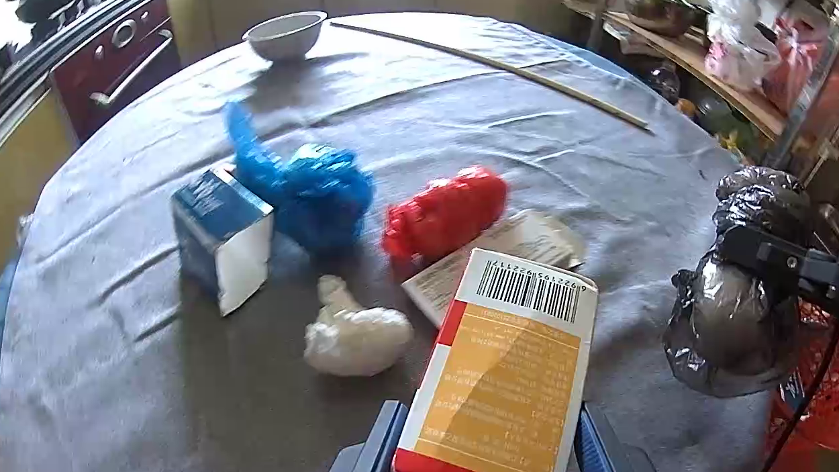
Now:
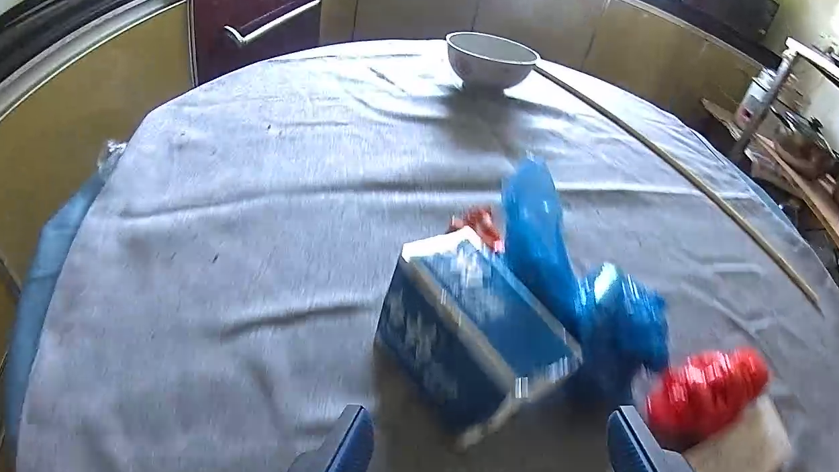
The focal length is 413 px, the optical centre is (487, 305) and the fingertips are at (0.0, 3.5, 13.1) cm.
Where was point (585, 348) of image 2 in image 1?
[280, 209]
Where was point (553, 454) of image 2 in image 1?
[297, 301]
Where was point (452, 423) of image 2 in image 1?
[215, 298]
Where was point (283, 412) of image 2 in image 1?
[128, 333]
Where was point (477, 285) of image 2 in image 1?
[207, 196]
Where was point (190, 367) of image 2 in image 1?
[81, 330]
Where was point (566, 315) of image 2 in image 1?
[268, 193]
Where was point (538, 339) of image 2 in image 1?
[241, 215]
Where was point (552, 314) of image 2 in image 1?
[258, 196]
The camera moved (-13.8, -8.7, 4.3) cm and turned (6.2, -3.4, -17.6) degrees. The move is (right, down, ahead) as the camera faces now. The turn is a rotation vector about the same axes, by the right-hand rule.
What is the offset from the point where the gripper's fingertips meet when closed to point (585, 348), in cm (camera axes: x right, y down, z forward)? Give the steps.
Same point in image 1: (280, 209)
Lens distortion: too large to triangulate
Depth by eye ≈ 19.1 cm
Right of the camera ≈ 4.7 cm
Down from the camera ≈ 2.0 cm
Offset = (right, down, depth) − fingertips = (4.7, 2.0, 19.1) − (0.0, 3.5, 13.1) = (4.7, -1.5, 6.0) cm
Would the fingertips close on that exact spot? no
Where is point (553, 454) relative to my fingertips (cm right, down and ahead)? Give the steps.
Same point in image 1: (297, 301)
Lens distortion: too large to triangulate
Depth by eye ≈ 20.6 cm
Right of the camera ≈ 3.5 cm
Down from the camera ≈ 7.8 cm
Offset = (right, down, depth) − fingertips = (3.5, 7.8, 20.6) − (0.0, 3.5, 13.1) = (3.5, 4.3, 7.5) cm
Would the fingertips close on that exact spot? no
